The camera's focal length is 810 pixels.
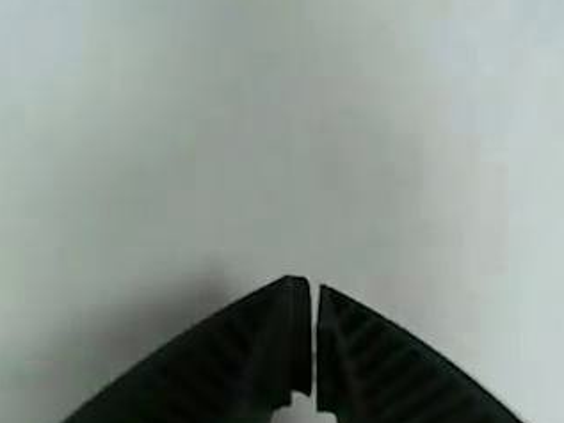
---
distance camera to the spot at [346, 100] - 5.8in
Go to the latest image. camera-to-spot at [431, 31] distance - 5.7in
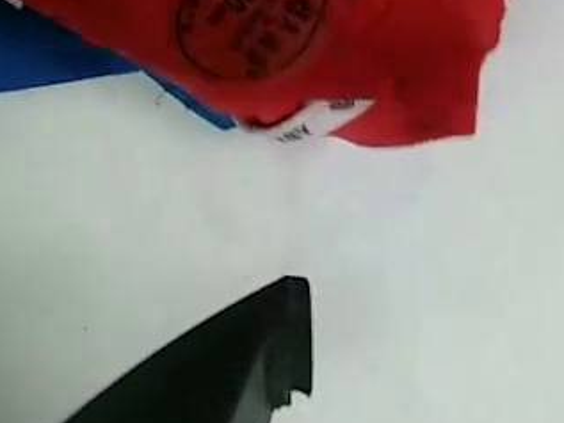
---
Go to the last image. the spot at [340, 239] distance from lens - 7.7in
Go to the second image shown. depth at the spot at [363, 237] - 7.7in
